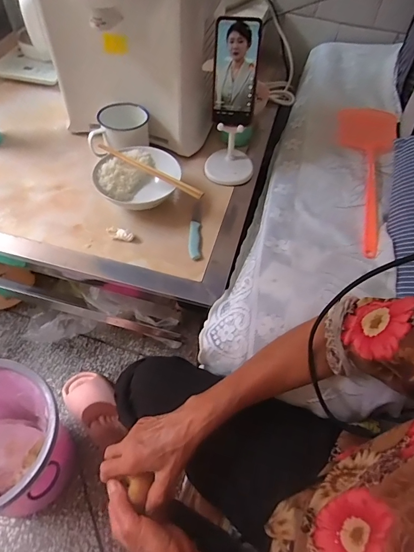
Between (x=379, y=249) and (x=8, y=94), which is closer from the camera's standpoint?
(x=379, y=249)

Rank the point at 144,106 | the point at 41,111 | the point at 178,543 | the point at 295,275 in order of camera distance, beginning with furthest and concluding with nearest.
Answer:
the point at 41,111, the point at 144,106, the point at 295,275, the point at 178,543

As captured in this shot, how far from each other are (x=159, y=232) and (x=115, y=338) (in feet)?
1.774

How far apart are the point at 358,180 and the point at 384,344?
47.6 centimetres

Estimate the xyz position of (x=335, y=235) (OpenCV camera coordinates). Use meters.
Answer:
(0.229, -0.073, 0.650)

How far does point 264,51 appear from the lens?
99.2 centimetres

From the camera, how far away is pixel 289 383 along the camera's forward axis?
18.01 inches

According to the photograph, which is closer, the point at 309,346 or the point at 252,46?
the point at 309,346

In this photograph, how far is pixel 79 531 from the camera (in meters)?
0.819

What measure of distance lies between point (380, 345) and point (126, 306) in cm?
53.5

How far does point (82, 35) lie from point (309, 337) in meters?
0.615

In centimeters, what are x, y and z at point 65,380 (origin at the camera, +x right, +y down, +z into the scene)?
(-39.0, 28.8, 100.2)

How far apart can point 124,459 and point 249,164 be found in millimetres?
582

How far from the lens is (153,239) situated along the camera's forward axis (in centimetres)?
63.9

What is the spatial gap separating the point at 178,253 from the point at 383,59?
0.802 metres

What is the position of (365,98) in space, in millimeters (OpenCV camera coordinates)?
(391, -438, 898)

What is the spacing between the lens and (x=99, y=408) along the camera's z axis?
2.998ft

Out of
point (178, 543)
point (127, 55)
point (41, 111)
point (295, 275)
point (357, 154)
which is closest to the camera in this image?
point (178, 543)

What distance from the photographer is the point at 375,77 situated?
3.050 ft

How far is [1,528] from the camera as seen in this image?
812 mm

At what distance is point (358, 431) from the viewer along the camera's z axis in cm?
53.4

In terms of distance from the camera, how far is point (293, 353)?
454 mm
